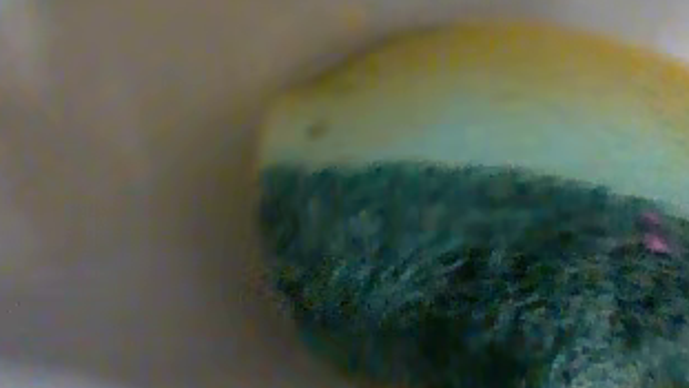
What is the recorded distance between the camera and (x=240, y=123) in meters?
0.072

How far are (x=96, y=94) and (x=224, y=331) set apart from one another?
0.027m

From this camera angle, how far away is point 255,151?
0.241 feet

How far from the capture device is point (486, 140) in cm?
6.5

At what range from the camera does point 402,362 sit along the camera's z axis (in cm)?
7.1

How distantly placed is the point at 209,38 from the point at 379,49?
0.018 meters

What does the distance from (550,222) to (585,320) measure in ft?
0.037

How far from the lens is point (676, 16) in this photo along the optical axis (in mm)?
103

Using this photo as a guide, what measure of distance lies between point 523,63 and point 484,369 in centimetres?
3.1

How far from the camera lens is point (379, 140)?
67 mm

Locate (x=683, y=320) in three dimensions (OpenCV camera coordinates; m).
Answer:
(0.034, 0.013, 0.068)

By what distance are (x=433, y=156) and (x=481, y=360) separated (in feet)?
0.067

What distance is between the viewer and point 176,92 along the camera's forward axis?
6.9 cm

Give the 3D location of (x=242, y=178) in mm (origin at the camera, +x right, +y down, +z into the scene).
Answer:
(-9, -2, 74)

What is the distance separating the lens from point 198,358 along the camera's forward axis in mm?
77

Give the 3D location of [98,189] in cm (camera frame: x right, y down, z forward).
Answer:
(-2.1, 0.0, 6.7)

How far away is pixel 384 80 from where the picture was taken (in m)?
0.072

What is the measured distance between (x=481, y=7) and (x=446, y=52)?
13 mm
